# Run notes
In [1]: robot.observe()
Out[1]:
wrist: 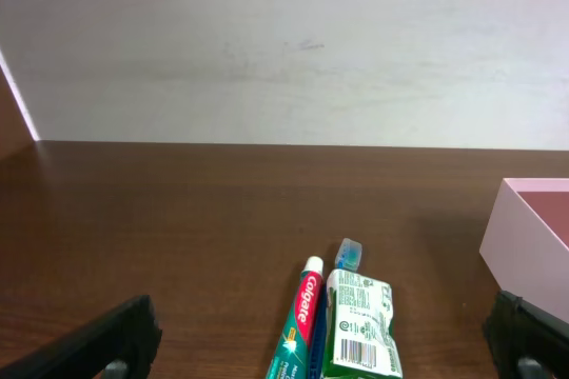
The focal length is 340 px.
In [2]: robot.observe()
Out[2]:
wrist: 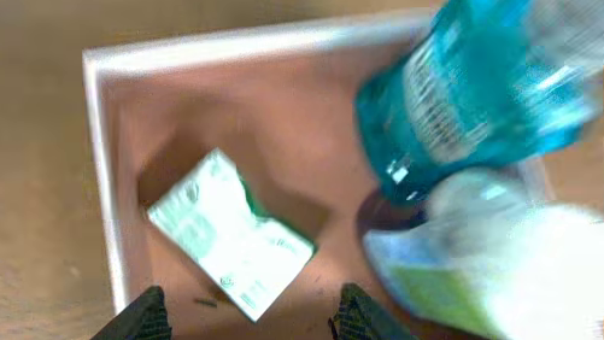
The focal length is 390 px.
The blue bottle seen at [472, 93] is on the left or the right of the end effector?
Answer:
right
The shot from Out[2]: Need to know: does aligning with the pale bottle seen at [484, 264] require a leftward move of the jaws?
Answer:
no
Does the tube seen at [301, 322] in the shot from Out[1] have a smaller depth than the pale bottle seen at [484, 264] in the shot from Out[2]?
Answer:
no
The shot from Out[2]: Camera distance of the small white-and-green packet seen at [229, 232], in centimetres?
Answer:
21.9
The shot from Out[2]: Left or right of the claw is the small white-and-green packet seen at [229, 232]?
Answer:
left
